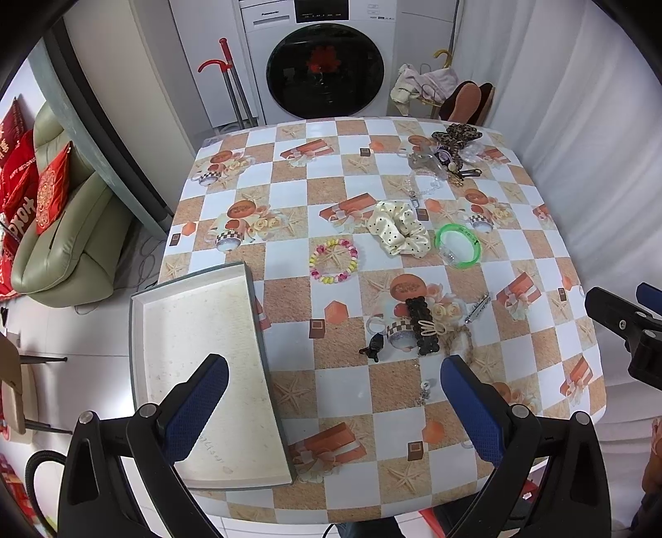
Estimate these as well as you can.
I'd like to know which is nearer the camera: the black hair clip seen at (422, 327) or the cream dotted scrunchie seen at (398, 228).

The black hair clip.

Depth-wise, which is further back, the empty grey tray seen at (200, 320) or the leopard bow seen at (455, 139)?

The leopard bow.

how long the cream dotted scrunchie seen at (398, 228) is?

4.0 in.

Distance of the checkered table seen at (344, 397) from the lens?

11.4 in.

